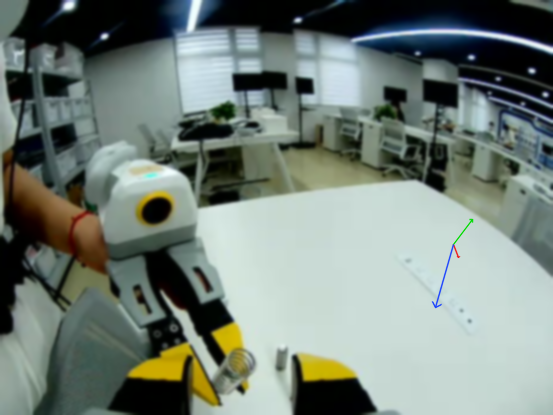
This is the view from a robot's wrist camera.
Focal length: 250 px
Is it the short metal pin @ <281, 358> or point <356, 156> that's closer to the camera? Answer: the short metal pin @ <281, 358>
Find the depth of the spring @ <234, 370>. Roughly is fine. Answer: 0.1 meters
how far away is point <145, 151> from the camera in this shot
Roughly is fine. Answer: 3.6 meters
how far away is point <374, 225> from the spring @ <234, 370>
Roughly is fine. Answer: 0.7 meters
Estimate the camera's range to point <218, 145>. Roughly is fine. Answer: 2.2 meters
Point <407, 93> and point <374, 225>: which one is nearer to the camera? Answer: point <374, 225>
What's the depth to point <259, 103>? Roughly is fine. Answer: 4.6 meters
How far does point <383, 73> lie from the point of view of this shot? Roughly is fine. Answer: 5.0 meters
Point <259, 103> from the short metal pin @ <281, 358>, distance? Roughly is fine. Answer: 4.8 meters
